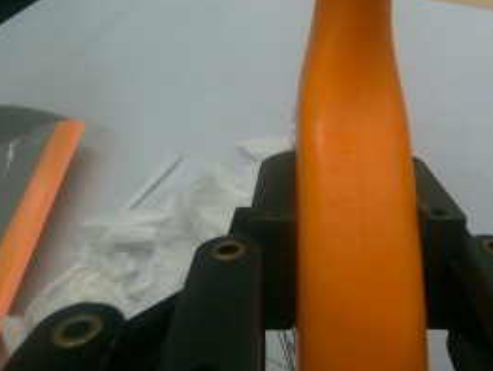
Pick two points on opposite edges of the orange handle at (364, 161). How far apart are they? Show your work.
Actual size: about 2.3 cm
Opposite edges: (298, 161), (411, 161)
Size in pixels = 411 - 298 = 113 px
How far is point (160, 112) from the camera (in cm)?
30.7
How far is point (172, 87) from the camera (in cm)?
32.3
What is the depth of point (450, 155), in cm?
23.3
